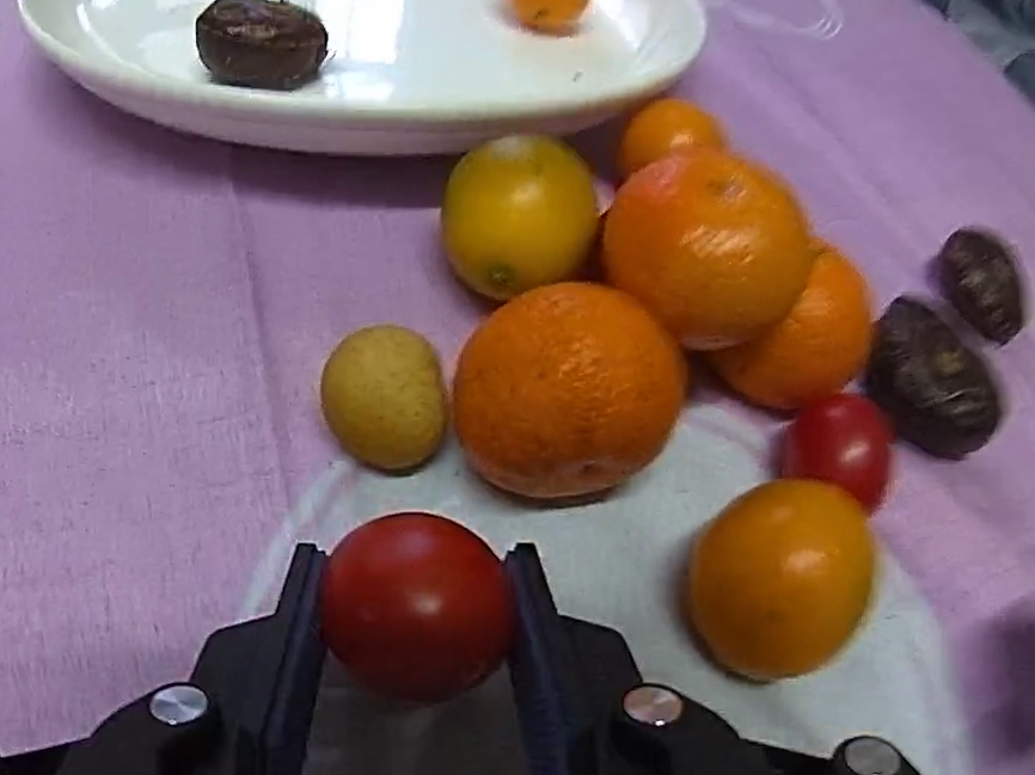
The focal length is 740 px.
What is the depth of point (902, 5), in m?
0.378
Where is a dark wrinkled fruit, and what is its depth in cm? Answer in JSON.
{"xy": [253, 40], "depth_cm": 19.9}
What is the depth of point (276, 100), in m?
0.163
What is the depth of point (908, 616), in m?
0.138
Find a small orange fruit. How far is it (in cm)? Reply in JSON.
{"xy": [573, 385], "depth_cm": 12.2}
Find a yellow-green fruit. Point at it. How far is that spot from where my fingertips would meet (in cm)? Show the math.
Where the fingertips would meet: at (410, 580), depth: about 13.1 cm
Yellow-green fruit: at (386, 412), depth: about 13.8 cm
Forward = object depth - fingertip depth = 13.8 - 13.1 = 0.7 cm
Right of the fingertips: about -0.5 cm
Down from the fingertips: about -3.0 cm
Distance = sqrt(forward^2 + right^2 + down^2) = sqrt(0.7^2 + (-0.5)^2 + (-3.0)^2) = 3.1 cm
